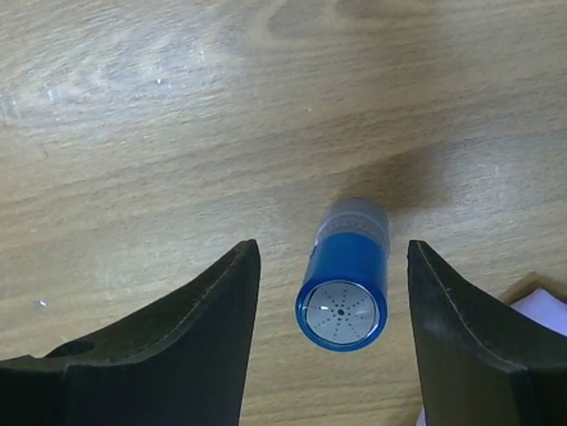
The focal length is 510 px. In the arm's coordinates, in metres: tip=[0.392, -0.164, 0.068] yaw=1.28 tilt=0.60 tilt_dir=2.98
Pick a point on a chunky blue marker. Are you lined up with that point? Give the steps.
Chunky blue marker: pixel (341, 311)
Where the gripper would land, going straight down: (335, 240)
Error right in the picture ≈ 0.004 m
Error up in the picture ≈ -0.016 m
Picture right, in the arm's axes = (cos(yaw), sin(yaw)) = (cos(1.28), sin(1.28)) = (0.287, 0.958)
Picture up, in the arm's axes = (-sin(yaw), cos(yaw)) = (-0.958, 0.287)
Move = error right * picture right + error up * picture up = 0.004 * (0.287, 0.958) + (-0.016) * (-0.958, 0.287) = (0.016, -0.001) m
Target = tip + move = (0.392, -0.164) + (0.016, -0.001) = (0.408, -0.165) m
Distance to move = sqrt(0.016^2 + (-0.001)^2) = 0.016 m
Lined up (within 0.02 m)? 0.016 < 0.02, so yes
